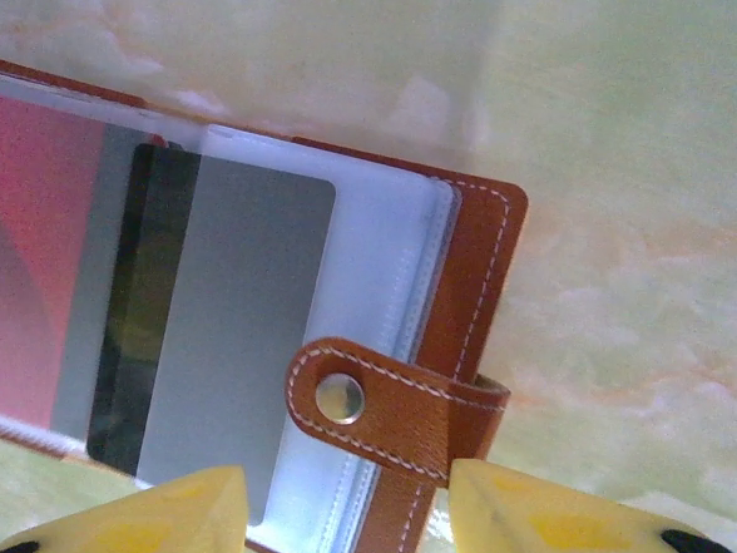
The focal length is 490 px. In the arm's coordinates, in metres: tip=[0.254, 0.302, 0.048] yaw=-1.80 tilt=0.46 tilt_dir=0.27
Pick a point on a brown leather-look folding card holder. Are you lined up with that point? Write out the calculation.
Brown leather-look folding card holder: pixel (486, 268)
Where the gripper would land: (355, 473)
Error right in the picture ~ 0.026 m
Error up in the picture ~ 0.041 m
Picture right, in the arm's axes = (cos(yaw), sin(yaw)) = (cos(-1.80), sin(-1.80)) = (-0.227, -0.974)
Picture up, in the arm's axes = (-sin(yaw), cos(yaw)) = (0.974, -0.227)
Move = error right * picture right + error up * picture up = 0.026 * (-0.227, -0.974) + 0.041 * (0.974, -0.227) = (0.034, -0.035) m
New position = tip + move = (0.254, 0.302) + (0.034, -0.035) = (0.288, 0.267) m
Length of the move = sqrt(0.034**2 + (-0.035)**2) = 0.049 m
Lined up (within 0.02 m)? 0.049 >= 0.02, so no
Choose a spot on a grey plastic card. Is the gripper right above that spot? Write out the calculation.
Grey plastic card: pixel (248, 319)
Where the gripper would land: (355, 473)
Error right in the picture ~ -0.028 m
Error up in the picture ~ 0.031 m
Picture right, in the arm's axes = (cos(yaw), sin(yaw)) = (cos(-1.80), sin(-1.80)) = (-0.227, -0.974)
Picture up, in the arm's axes = (-sin(yaw), cos(yaw)) = (0.974, -0.227)
Move = error right * picture right + error up * picture up = -0.028 * (-0.227, -0.974) + 0.031 * (0.974, -0.227) = (0.037, 0.020) m
New position = tip + move = (0.254, 0.302) + (0.037, 0.020) = (0.291, 0.322) m
Length of the move = sqrt(0.037**2 + 0.020**2) = 0.042 m
Lined up (within 0.02 m)? 0.042 >= 0.02, so no
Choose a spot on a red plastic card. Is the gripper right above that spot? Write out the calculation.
Red plastic card: pixel (10, 243)
Where the gripper would land: (355, 473)
Error right in the picture ~ -0.096 m
Error up in the picture ~ 0.051 m
Picture right, in the arm's axes = (cos(yaw), sin(yaw)) = (cos(-1.80), sin(-1.80)) = (-0.227, -0.974)
Picture up, in the arm's axes = (-sin(yaw), cos(yaw)) = (0.974, -0.227)
Move = error right * picture right + error up * picture up = -0.096 * (-0.227, -0.974) + 0.051 * (0.974, -0.227) = (0.071, 0.082) m
New position = tip + move = (0.254, 0.302) + (0.071, 0.082) = (0.325, 0.384) m
Length of the move = sqrt(0.071**2 + 0.082**2) = 0.108 m
Lined up (within 0.02 m)? 0.108 >= 0.02, so no
